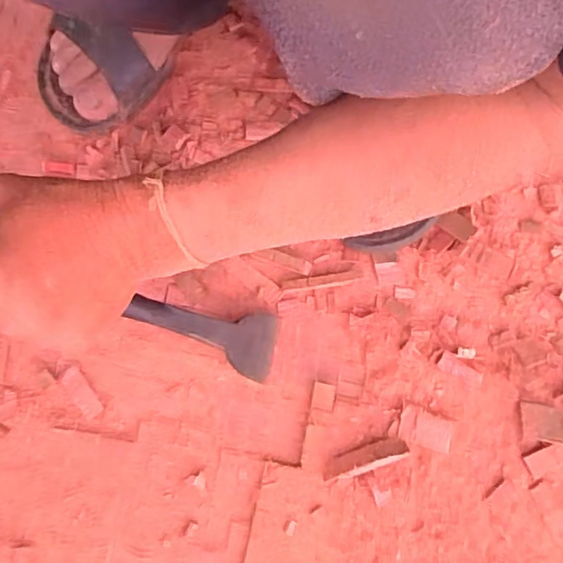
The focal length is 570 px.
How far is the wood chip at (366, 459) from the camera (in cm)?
42.2
